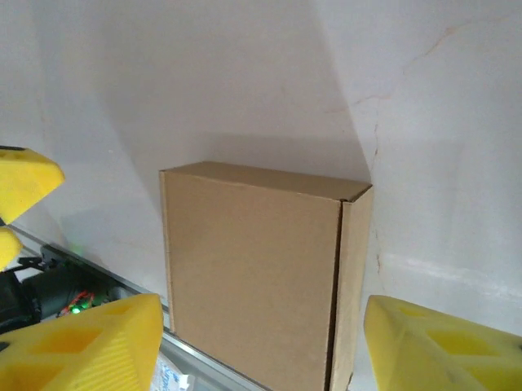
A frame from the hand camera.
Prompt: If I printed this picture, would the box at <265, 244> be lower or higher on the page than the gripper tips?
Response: higher

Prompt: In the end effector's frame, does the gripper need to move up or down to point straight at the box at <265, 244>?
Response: down

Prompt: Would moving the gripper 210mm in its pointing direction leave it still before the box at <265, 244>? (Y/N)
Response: N

